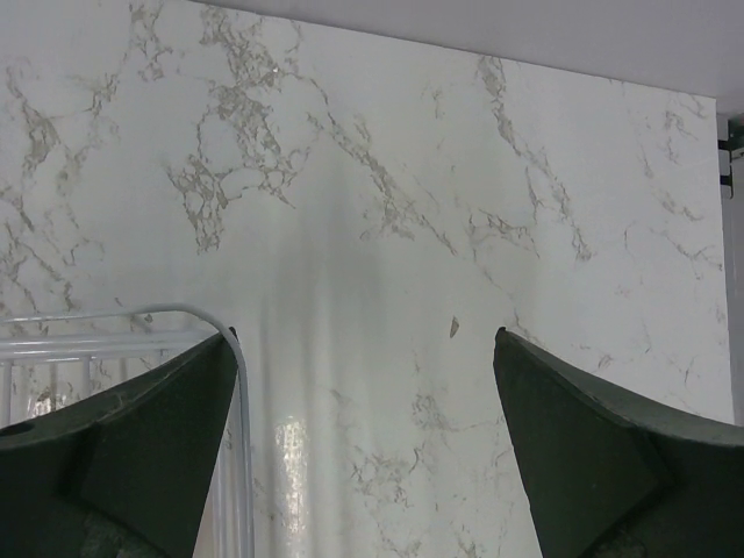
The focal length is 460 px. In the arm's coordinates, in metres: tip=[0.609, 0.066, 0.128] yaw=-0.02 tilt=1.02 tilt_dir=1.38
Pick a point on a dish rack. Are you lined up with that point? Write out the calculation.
Dish rack: pixel (63, 357)
Spot straight below the gripper: (313, 343)
Offset right in the image: about -0.121 m
Offset up in the image: about -0.006 m
Image right, in the arm's axes = (cos(yaw), sin(yaw)) = (cos(-0.02), sin(-0.02)) = (1.000, -0.020)
Image up, in the arm's axes = (-sin(yaw), cos(yaw)) = (0.020, 1.000)
Move = offset right * image right + offset up * image up = -0.121 * (1.000, -0.020) + (-0.006) * (0.020, 1.000) = (-0.121, -0.004) m
Goal = tip + move = (0.609, 0.066) + (-0.121, -0.004) = (0.488, 0.062) m
Distance to move = sqrt((-0.121)^2 + (-0.004)^2) = 0.121 m
Lined up (within 0.02 m)? 0.121 >= 0.02, so no
